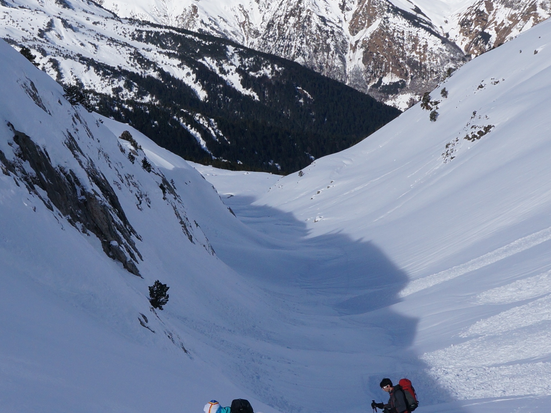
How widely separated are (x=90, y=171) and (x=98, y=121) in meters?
13.4

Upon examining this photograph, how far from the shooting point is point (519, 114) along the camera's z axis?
48680mm

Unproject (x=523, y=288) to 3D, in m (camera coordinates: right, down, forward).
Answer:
(8.72, 2.89, 26.78)

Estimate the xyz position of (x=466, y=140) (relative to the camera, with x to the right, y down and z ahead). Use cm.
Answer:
(1290, -453, 5118)

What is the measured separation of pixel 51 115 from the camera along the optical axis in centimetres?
3109

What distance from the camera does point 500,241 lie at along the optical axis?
107ft

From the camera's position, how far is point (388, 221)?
4697 centimetres

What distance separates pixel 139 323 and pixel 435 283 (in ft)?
51.3

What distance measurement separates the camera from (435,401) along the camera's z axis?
22.4 meters

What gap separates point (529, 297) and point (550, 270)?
59.6 inches

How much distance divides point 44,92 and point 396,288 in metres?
18.5

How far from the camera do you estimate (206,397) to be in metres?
16.3

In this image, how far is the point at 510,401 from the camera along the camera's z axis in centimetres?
2067

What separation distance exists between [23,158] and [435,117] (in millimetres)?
43580

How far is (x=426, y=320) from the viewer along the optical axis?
28.9 meters

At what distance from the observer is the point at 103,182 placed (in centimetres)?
3137

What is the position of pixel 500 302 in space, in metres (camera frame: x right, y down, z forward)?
(7.97, 3.41, 26.93)

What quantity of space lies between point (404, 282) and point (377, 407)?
68.9 feet
